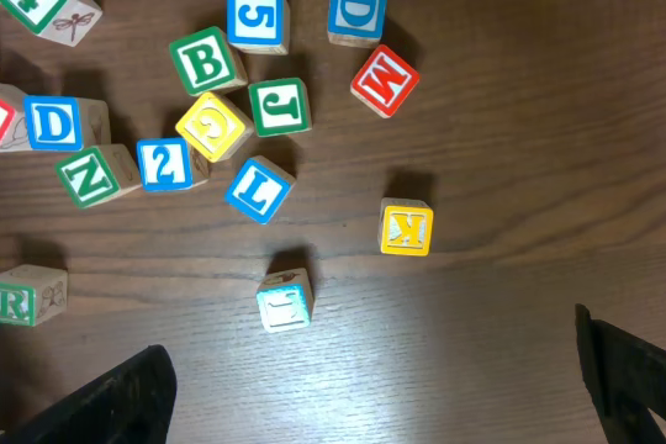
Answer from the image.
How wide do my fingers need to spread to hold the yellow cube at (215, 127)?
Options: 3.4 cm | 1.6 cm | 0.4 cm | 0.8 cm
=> 3.4 cm
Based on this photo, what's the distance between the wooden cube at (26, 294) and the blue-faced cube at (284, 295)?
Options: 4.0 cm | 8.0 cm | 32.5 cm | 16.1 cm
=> 16.1 cm
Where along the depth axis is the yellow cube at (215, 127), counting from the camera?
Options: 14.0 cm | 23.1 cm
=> 23.1 cm
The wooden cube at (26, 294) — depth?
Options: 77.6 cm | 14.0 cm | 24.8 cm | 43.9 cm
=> 24.8 cm
